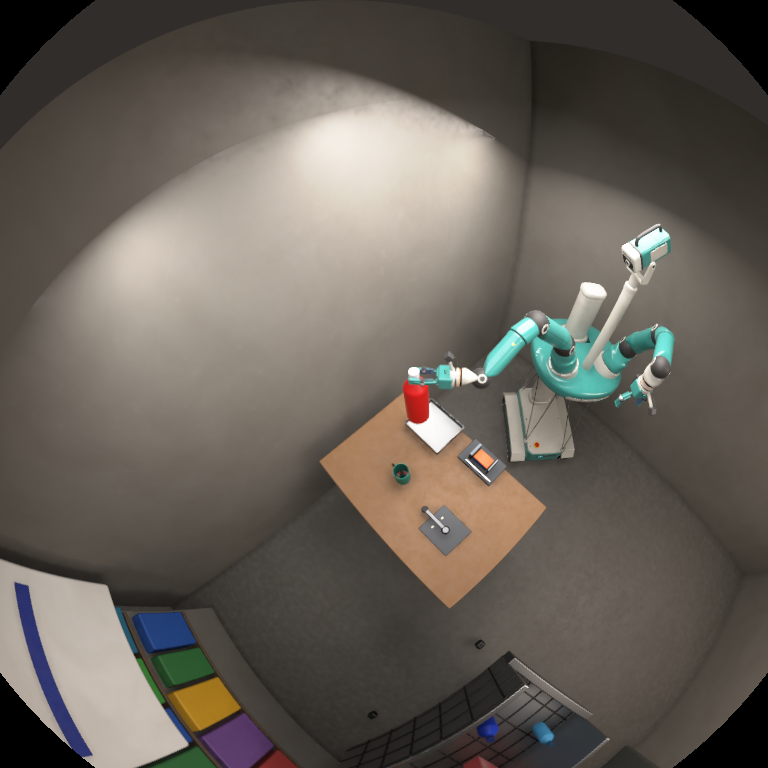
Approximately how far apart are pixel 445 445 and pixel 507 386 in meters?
1.286

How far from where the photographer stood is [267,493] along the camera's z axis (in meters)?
1.489

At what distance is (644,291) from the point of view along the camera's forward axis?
108.8 cm

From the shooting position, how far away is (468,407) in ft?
7.293

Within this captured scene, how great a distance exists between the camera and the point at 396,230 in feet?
3.210

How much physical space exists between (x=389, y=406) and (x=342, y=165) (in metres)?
1.087

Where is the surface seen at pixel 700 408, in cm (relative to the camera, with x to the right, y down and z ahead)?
(200.2, 15.5, 103.2)

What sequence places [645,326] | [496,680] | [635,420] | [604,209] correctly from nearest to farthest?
[496,680]
[604,209]
[645,326]
[635,420]

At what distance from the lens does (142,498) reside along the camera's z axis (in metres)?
0.856

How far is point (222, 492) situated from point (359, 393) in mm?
878

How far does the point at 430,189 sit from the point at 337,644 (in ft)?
8.527

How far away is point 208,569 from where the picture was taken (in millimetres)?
1561

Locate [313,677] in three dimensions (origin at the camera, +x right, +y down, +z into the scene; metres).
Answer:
(-0.491, 2.044, 1.227)

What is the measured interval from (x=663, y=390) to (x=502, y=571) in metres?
1.611

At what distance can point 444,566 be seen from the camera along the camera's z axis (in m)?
1.000

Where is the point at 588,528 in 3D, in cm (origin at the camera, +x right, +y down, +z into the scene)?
(146.9, 103.8, 153.4)

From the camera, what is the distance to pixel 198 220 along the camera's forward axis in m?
0.530

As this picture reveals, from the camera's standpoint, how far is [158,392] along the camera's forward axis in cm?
71.7

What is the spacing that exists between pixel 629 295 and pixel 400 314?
1.011 metres

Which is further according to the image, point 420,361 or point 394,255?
point 420,361

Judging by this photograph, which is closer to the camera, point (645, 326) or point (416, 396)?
point (416, 396)

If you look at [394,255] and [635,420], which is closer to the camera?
[394,255]

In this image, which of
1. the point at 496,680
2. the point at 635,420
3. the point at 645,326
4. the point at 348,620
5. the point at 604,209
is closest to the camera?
the point at 496,680
